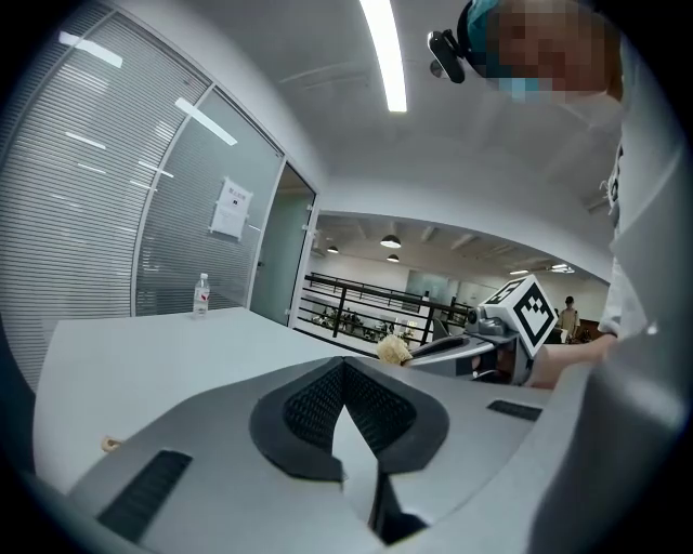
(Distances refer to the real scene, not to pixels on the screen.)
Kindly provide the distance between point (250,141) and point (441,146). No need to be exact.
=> 238 centimeters
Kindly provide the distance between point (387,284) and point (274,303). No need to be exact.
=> 277 centimeters
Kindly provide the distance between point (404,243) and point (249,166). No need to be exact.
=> 370 centimeters
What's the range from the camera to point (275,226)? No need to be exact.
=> 209 centimeters
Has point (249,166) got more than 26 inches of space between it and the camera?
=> yep
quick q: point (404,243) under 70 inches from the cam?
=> nope
